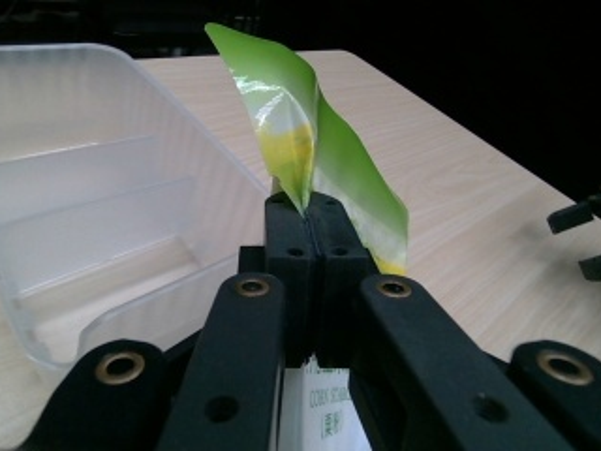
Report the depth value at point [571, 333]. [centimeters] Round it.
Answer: approximately 39 cm
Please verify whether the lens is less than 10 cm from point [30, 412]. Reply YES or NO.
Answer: NO
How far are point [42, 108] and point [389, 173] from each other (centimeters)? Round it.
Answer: approximately 36 cm
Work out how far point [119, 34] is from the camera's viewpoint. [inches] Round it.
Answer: approximately 42 in
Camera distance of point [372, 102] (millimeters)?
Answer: approximately 633 mm
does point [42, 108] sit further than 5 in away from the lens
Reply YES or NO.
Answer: YES
